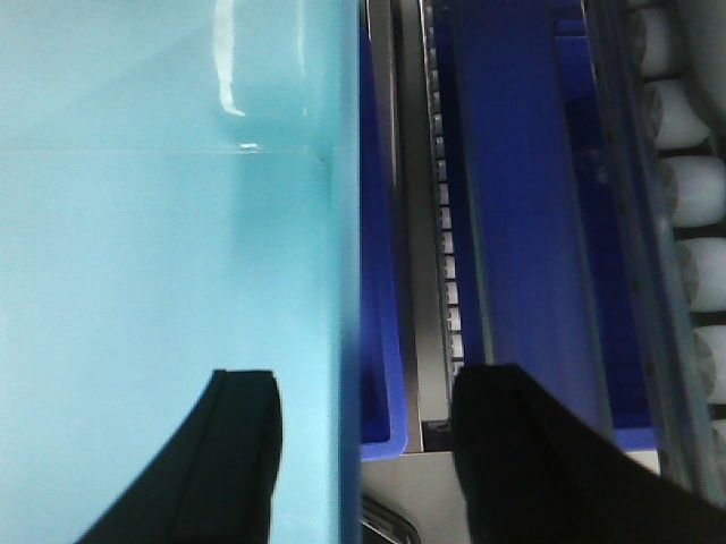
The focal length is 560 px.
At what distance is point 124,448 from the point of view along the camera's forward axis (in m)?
0.216

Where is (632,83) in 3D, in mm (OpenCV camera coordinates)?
(117, -75, 248)

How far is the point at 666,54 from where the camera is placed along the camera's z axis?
24.0 cm

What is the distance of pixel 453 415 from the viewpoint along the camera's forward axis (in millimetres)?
103

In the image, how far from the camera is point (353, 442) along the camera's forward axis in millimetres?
116

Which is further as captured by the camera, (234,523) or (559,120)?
(559,120)

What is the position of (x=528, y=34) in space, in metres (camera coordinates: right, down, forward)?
(0.062, -0.084, 0.215)

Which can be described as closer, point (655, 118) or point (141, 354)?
point (141, 354)

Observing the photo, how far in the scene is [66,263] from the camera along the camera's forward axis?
215mm

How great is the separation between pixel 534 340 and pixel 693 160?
0.108 metres

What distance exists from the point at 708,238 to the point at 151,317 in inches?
8.59

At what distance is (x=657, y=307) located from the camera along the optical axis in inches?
9.31

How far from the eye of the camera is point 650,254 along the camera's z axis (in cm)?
23.9

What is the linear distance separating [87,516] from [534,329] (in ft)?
0.601

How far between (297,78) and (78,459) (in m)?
0.171

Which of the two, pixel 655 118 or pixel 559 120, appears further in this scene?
pixel 655 118

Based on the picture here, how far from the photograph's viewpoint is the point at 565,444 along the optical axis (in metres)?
0.083
